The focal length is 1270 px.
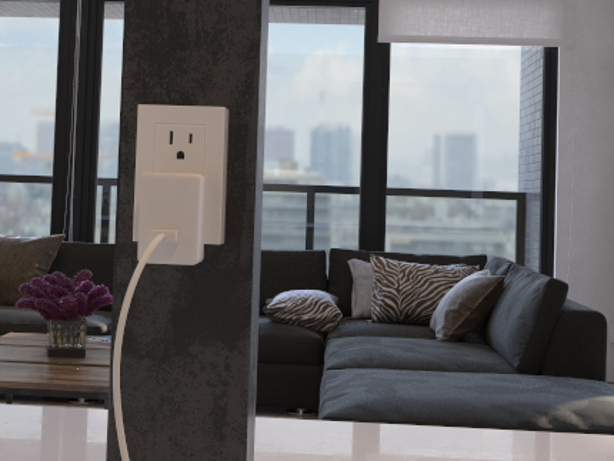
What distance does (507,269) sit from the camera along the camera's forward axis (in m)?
5.57

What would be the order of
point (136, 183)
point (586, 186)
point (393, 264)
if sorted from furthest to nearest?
point (586, 186)
point (393, 264)
point (136, 183)

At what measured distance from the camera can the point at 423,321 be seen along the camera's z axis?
5.91 meters

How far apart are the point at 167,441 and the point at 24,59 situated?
20.5 feet

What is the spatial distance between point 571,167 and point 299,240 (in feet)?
4.88

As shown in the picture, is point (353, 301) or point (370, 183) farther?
point (370, 183)

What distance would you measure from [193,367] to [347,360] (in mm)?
3805

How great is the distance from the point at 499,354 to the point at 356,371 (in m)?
0.92

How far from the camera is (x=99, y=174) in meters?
6.88

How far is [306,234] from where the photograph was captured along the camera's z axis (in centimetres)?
687

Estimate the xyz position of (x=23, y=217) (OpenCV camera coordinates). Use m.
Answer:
(-1.56, -0.07, 6.90)

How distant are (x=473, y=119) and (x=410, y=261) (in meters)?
1.00

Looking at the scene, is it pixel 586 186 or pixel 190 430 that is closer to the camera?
pixel 190 430

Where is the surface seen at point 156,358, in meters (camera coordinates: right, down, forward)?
(-0.11, 0.09, 0.91)

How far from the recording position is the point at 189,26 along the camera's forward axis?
0.90 metres

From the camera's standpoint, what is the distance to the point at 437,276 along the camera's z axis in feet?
19.5

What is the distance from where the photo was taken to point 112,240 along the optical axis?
689cm

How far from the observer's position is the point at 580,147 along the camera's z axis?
675cm

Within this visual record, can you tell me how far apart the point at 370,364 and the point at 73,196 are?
2733 mm

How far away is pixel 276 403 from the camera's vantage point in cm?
558

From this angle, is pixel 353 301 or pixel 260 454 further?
pixel 353 301

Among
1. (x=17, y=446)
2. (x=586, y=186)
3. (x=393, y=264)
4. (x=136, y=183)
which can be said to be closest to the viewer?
(x=136, y=183)

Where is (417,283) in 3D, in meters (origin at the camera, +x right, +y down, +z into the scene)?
(0.51, 0.24, 5.92)
